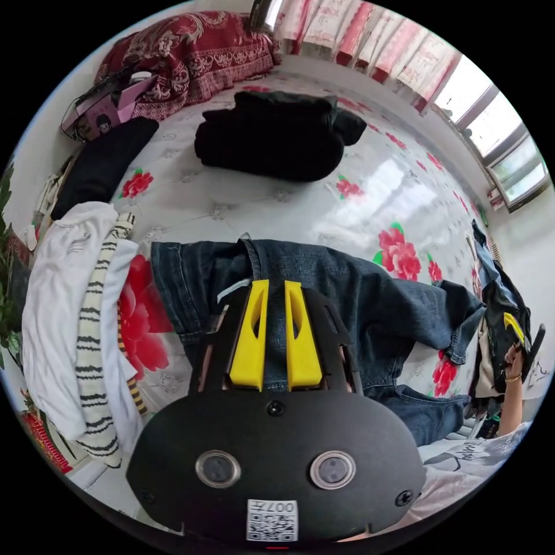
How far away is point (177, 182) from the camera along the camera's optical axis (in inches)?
10.88

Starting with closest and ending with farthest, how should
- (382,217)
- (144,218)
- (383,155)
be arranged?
(144,218) < (382,217) < (383,155)

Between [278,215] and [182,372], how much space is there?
1.064ft

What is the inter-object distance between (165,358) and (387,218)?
0.583 meters

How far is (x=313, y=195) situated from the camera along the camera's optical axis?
0.330 m

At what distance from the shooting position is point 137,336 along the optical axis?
0.204 m

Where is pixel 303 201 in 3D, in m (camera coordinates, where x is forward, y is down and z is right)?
(0.319, -0.173, 0.052)

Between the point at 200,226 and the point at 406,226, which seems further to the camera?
the point at 406,226

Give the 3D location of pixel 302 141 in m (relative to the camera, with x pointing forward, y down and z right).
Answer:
(0.220, -0.247, 0.040)

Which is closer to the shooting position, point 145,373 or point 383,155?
point 145,373

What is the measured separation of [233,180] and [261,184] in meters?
0.061

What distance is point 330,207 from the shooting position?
1.083 feet

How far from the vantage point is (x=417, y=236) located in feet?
1.252

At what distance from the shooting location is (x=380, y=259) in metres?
0.326

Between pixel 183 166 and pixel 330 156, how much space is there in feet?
1.083

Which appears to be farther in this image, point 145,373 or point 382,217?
point 382,217

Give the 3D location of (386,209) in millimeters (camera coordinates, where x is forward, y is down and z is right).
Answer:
(374, -207, 304)

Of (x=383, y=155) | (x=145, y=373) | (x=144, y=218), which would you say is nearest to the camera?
(x=145, y=373)

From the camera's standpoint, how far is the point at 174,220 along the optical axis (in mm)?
258

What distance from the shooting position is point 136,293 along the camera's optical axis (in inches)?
8.55

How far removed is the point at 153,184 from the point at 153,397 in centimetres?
44.0

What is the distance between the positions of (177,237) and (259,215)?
0.517ft

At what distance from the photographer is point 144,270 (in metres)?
0.228
